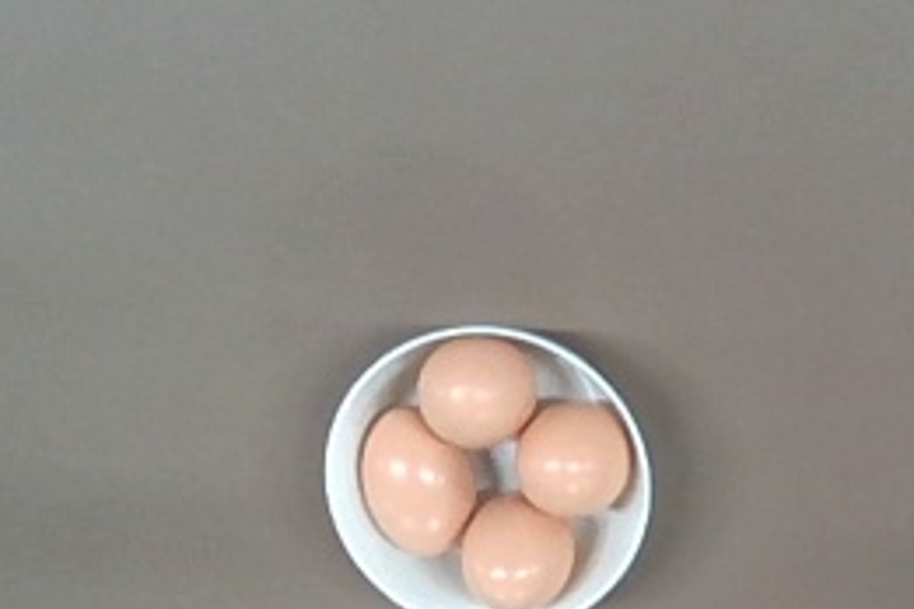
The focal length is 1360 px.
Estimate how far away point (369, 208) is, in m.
0.505
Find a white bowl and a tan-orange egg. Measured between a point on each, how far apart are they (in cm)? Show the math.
White bowl: at (428, 586), depth ≈ 52.0 cm
Tan-orange egg: at (520, 551), depth ≈ 49.3 cm
Difference across the image ≈ 4.0 cm
Depth difference = 52.0 - 49.3 = 2.7 cm
Distance = sqrt(difference across the image^2 + depth difference^2) = sqrt(4.0^2 + 2.7^2) = 4.8 cm
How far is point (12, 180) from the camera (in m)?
0.513
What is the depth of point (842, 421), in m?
0.517
